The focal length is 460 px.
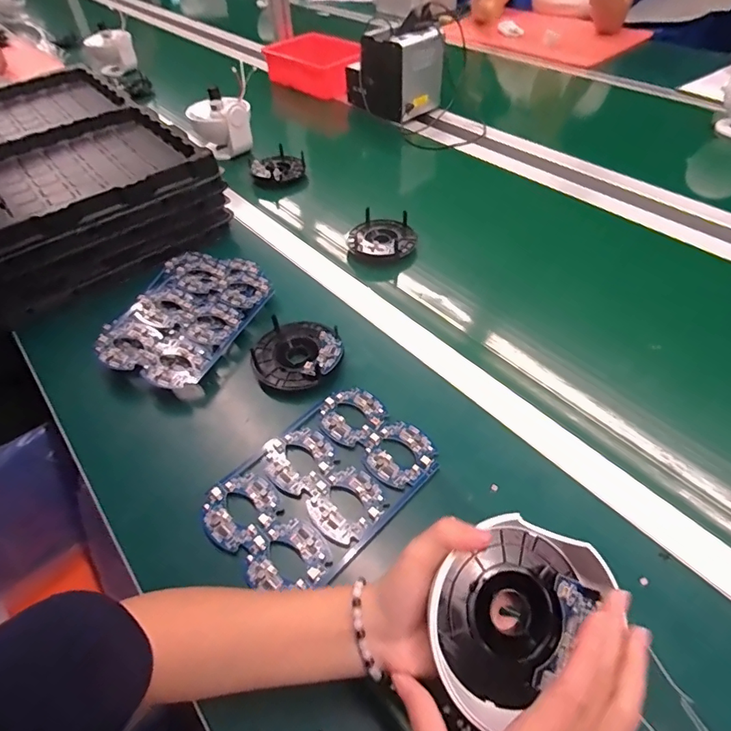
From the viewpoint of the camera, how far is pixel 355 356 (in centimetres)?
52.6

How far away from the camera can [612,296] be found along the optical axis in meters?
0.985

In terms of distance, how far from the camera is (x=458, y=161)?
1028 millimetres

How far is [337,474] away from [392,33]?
0.934 m

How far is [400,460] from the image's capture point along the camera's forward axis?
0.435 m

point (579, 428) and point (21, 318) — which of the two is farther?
point (21, 318)

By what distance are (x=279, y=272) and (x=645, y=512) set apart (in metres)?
0.497

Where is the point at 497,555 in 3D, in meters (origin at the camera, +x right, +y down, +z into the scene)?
(0.085, 0.123, 0.297)

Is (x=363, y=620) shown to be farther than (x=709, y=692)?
No

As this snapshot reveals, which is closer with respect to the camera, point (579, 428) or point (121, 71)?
point (579, 428)

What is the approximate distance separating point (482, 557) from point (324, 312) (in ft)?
1.194

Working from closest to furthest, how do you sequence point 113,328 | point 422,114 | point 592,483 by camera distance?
point 592,483 → point 113,328 → point 422,114

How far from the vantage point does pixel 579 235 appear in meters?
0.987

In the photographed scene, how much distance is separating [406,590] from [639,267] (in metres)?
0.912

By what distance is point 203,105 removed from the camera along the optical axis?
0.858m

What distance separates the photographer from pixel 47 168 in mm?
687

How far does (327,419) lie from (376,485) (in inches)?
3.45

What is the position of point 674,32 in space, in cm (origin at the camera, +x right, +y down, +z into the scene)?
(123.9, -133.5, 184.9)

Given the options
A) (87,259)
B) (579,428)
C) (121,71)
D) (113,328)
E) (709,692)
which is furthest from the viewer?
(121,71)

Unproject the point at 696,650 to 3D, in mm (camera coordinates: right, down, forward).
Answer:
(238, 204, 331)

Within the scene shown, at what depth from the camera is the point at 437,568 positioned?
0.268 meters

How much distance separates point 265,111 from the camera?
1430 mm

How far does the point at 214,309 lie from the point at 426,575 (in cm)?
41.5
